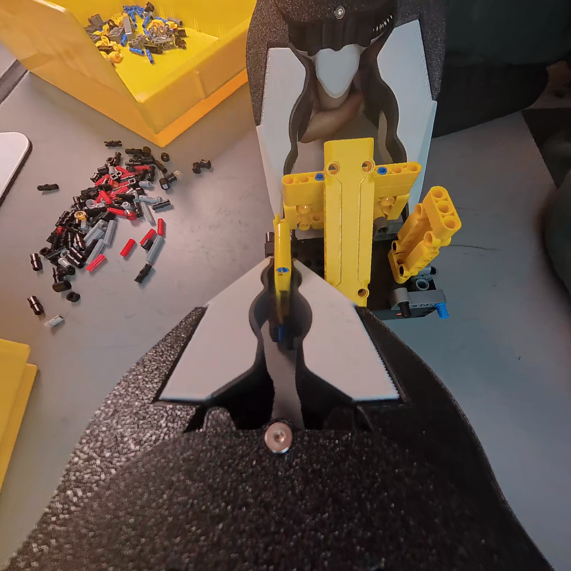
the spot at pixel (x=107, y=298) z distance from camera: 183 mm
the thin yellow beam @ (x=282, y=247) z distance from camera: 114 mm
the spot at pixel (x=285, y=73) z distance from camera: 139 mm
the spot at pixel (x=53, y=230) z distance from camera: 211 mm
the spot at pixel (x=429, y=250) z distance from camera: 111 mm
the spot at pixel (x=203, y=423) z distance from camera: 60 mm
